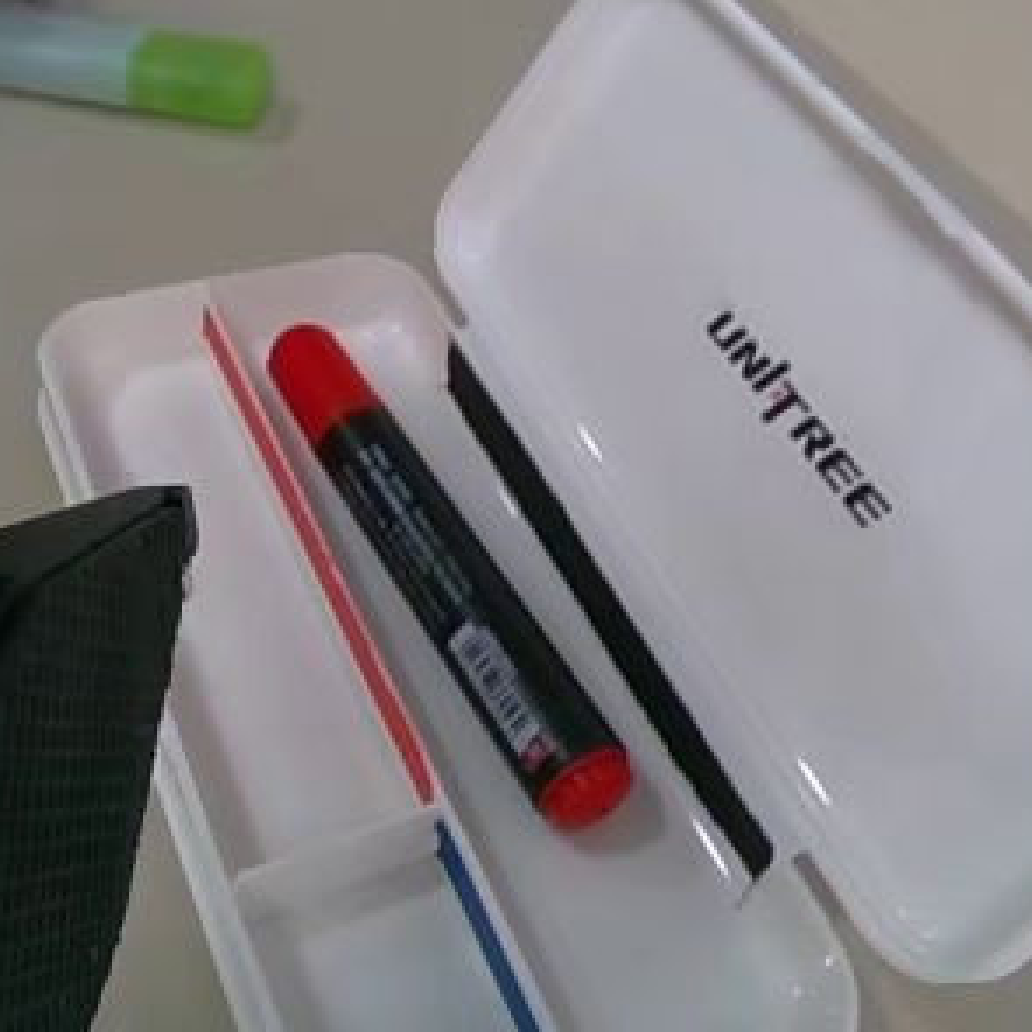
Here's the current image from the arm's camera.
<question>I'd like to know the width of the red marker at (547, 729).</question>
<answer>1.7 centimetres</answer>
